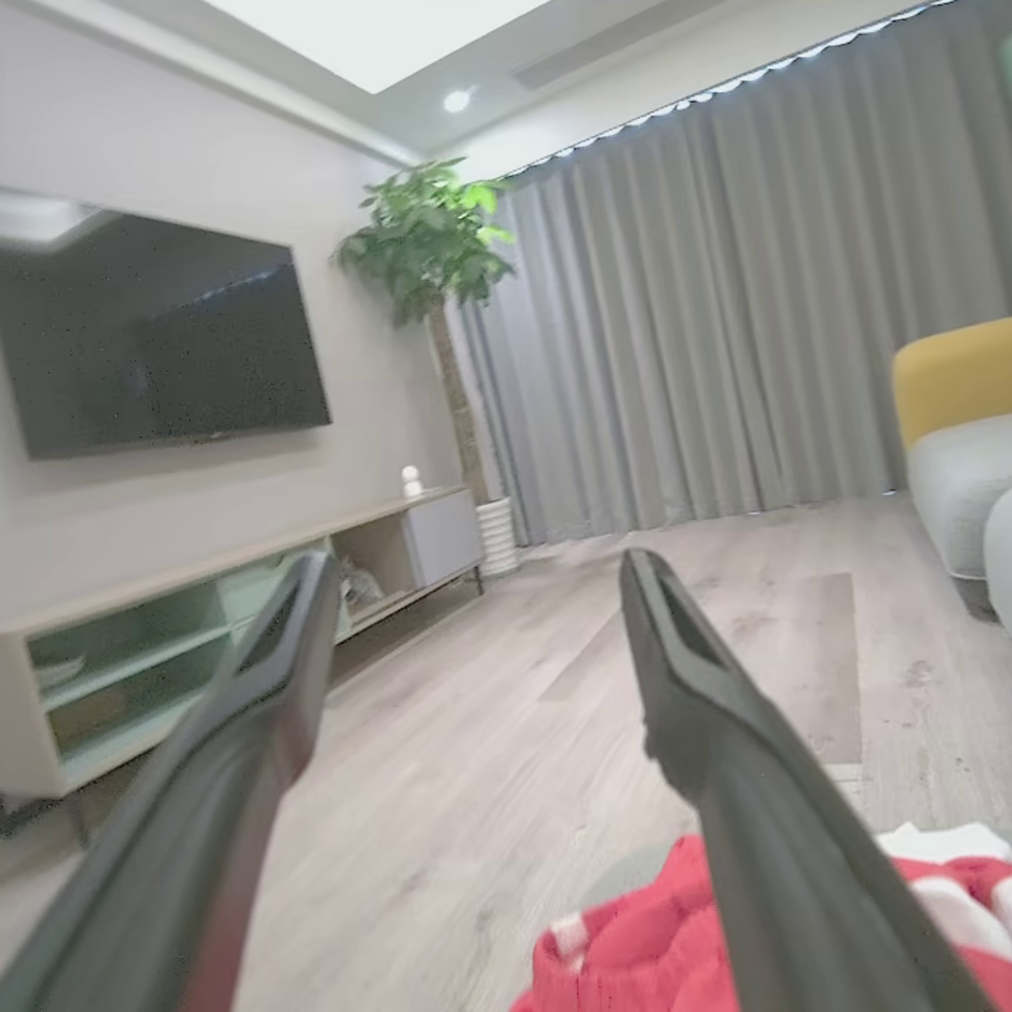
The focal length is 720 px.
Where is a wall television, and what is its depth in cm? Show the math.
Position in the image: (151, 331)
Edges: (134, 213), (162, 445)
Apparent size = √((162 − 134)² + (445 − 213)²) = 234 px
Real size ≈ 74.0 cm
Distance = focal length × real size ÷ apparent size = 720 × 74.0 ÷ 234 = 227.7 cm
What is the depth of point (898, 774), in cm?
112.8
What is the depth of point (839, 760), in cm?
120.6
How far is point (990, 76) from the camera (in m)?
2.889
